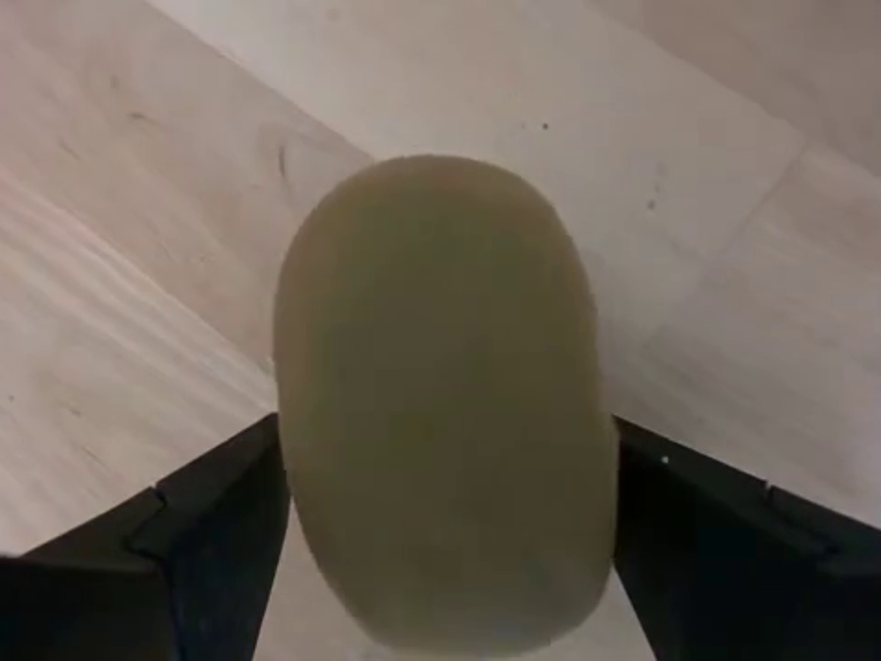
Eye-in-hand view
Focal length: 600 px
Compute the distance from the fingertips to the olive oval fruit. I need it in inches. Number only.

1.2

